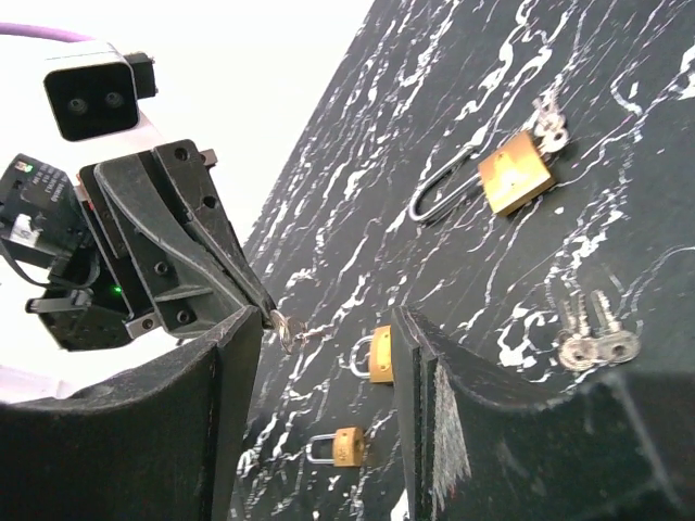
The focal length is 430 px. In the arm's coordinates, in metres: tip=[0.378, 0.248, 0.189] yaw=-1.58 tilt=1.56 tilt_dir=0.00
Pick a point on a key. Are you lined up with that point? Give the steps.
Key: pixel (578, 353)
Where the gripper would land, going straight down: (568, 413)
Error right in the image ≈ 0.019 m
Error up in the image ≈ 0.028 m
Image right, in the arm's axes = (cos(yaw), sin(yaw)) = (cos(-1.58), sin(-1.58)) = (-0.009, -1.000)
Image up, in the arm's axes = (-sin(yaw), cos(yaw)) = (1.000, -0.009)
Move = error right × image right + error up × image up = 0.019 × (-0.009, -1.000) + 0.028 × (1.000, -0.009) = (0.028, -0.019) m
Goal = tip + move = (0.378, 0.248) + (0.028, -0.019) = (0.406, 0.229) m
Length of the move = √(0.028² + (-0.019)²) = 0.034 m
Lined up (within 0.02 m)? 0.034 ≥ 0.02, so no
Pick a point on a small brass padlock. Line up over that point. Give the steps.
Small brass padlock: pixel (515, 176)
Where the gripper would land, going straight down: (568, 413)
Error right in the image ≈ 0.030 m, after correcting for the viewing angle (in raw pixels, the point is left of the landing spot)
Error up in the image ≈ 0.158 m
Image right, in the arm's axes = (cos(yaw), sin(yaw)) = (cos(-1.58), sin(-1.58)) = (-0.009, -1.000)
Image up, in the arm's axes = (-sin(yaw), cos(yaw)) = (1.000, -0.009)
Move = error right × image right + error up × image up = 0.030 × (-0.009, -1.000) + 0.158 × (1.000, -0.009) = (0.158, -0.031) m
Goal = tip + move = (0.378, 0.248) + (0.158, -0.031) = (0.536, 0.217) m
Length of the move = √(0.158² + (-0.031)²) = 0.161 m
Already lined up (within 0.02 m)? 0.161 ≥ 0.02, so no
